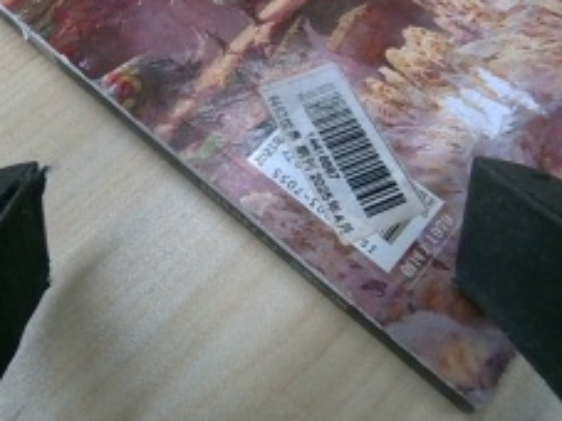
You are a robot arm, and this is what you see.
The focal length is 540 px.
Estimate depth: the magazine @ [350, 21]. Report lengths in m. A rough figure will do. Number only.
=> 0.13
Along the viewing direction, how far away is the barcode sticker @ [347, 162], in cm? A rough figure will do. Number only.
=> 11
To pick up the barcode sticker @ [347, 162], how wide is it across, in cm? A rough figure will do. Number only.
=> 2
